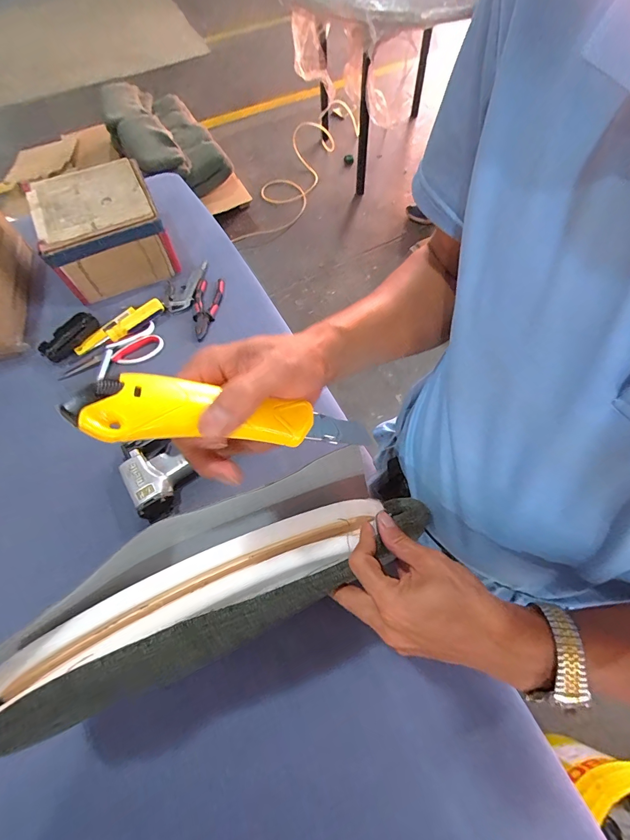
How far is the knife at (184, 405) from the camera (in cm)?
22.2
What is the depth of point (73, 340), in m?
0.672
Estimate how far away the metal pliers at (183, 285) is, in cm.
74.1
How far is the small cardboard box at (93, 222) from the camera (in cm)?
72.7
